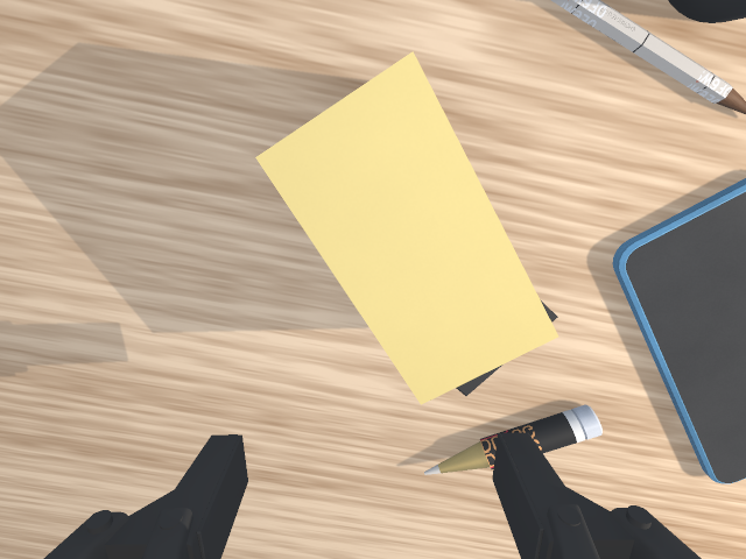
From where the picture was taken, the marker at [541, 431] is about 0.197 m away.
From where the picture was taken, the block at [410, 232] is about 0.117 m away.
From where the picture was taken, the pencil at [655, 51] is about 0.148 m away.
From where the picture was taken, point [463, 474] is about 0.221 m away.
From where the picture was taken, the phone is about 0.181 m away.
